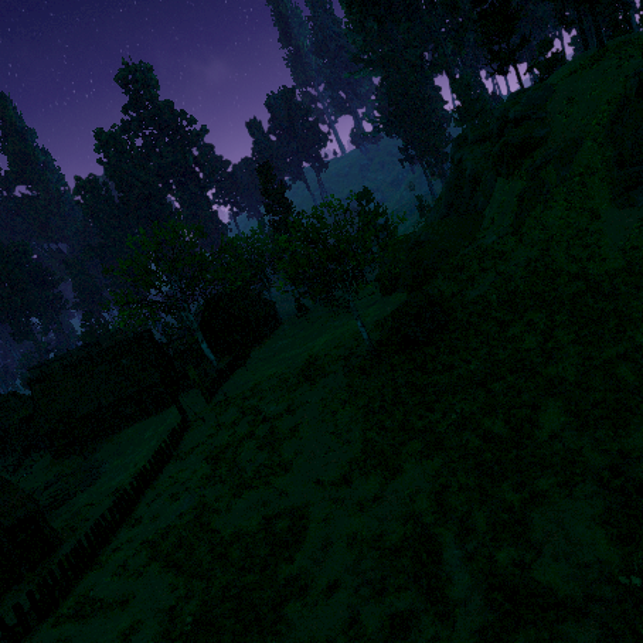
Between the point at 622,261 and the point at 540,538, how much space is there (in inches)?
566

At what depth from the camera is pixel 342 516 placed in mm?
17691

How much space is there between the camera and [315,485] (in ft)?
67.4

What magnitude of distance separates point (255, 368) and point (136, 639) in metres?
30.3

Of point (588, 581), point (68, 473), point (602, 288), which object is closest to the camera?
point (588, 581)

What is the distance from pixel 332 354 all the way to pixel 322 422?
11.6m

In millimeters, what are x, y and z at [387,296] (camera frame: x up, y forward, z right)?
(2586, 48068, 7118)

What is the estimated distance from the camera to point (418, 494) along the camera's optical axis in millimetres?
16134

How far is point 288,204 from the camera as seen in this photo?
7540 centimetres

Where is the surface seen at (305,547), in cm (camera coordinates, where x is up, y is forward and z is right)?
(-856, 1713, -58)

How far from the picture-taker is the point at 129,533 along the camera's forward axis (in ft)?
77.0

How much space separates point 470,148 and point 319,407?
1460 inches

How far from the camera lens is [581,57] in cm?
3308

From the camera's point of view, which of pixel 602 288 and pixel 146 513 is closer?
pixel 602 288

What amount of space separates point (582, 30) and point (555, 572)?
4437cm

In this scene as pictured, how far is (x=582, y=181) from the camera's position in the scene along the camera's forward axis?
25.9m

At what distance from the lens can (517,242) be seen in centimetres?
2909

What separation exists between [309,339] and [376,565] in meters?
37.3

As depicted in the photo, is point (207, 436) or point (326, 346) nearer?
point (207, 436)

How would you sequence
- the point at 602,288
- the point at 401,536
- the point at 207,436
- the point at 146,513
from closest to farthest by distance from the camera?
the point at 401,536 < the point at 602,288 < the point at 146,513 < the point at 207,436

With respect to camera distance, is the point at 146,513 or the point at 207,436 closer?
the point at 146,513

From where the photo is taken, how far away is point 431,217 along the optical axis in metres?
52.8

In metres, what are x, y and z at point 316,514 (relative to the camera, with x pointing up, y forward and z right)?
(-7.96, 18.60, -0.17)
